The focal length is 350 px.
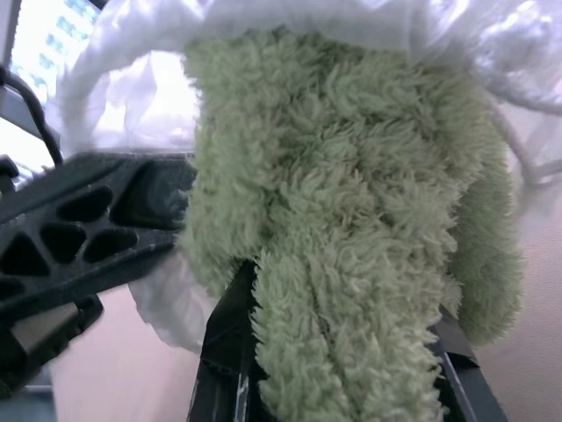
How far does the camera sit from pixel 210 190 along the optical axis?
69 millimetres

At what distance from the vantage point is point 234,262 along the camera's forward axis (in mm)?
73

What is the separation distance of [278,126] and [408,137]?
23mm

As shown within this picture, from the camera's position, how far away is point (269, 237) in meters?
0.065

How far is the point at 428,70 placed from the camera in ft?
0.197

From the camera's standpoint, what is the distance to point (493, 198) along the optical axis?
0.081 m

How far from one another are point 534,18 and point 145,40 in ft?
0.247

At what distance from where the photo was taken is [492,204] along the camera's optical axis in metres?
0.082

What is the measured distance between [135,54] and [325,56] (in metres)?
0.045

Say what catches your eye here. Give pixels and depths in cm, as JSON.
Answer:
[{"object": "towel", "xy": [342, 221], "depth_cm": 6.0}]

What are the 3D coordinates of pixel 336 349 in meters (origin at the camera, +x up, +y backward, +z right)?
(-0.022, -0.054, 0.009)

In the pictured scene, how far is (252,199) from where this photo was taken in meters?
0.064

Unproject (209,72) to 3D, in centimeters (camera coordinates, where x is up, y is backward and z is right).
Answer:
(2.6, -6.4, -1.3)

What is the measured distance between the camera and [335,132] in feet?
0.201

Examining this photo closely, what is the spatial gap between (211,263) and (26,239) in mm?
43
